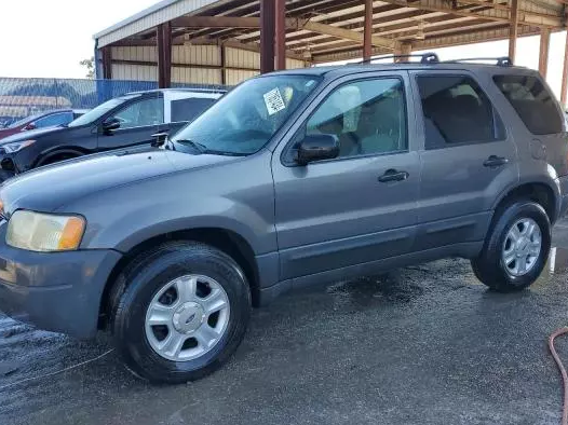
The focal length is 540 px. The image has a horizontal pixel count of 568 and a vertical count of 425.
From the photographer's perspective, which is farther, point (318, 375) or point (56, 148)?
point (56, 148)

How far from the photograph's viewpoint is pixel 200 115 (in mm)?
4293

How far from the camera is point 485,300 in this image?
4.48m

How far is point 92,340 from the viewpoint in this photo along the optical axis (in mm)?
3729

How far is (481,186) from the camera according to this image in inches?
166

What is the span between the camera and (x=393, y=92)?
152 inches

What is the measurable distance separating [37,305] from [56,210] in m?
0.50

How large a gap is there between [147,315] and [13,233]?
0.84 meters

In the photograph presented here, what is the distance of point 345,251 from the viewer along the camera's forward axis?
363 cm

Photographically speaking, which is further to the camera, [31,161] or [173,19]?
[173,19]

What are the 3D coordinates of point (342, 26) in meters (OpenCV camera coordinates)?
(2.24, -7.06, 20.64)

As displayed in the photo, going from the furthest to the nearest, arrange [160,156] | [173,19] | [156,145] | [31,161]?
[173,19] > [31,161] > [156,145] > [160,156]

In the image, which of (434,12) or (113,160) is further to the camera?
(434,12)

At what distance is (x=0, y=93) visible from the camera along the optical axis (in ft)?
59.3

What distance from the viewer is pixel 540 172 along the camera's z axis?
4.52 meters

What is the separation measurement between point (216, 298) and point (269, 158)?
898 mm

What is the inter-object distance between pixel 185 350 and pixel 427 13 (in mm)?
17449

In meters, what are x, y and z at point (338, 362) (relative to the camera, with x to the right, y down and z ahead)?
(0.34, 0.95, 3.37)

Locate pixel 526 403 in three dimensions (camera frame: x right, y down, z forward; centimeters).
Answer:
(131, 103, 287)

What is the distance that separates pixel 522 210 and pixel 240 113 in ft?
8.12

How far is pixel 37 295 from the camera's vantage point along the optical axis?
2.79 m

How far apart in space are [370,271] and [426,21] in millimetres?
17829

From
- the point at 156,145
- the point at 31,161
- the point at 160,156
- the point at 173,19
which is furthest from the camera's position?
the point at 173,19
